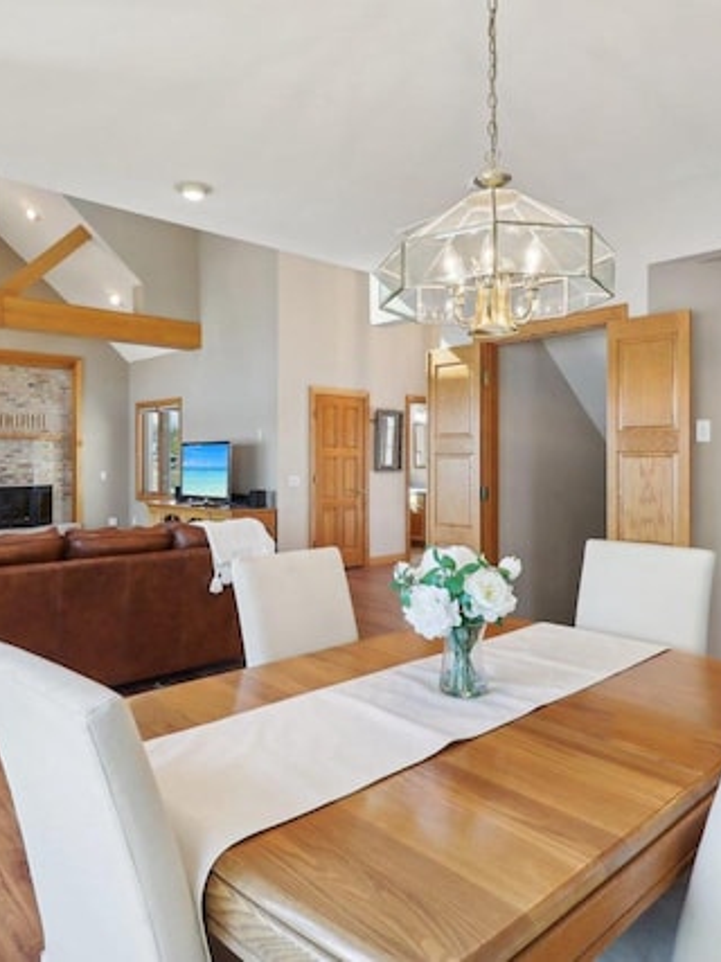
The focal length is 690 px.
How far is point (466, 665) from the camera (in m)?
1.62
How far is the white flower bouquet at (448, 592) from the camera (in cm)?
151.9
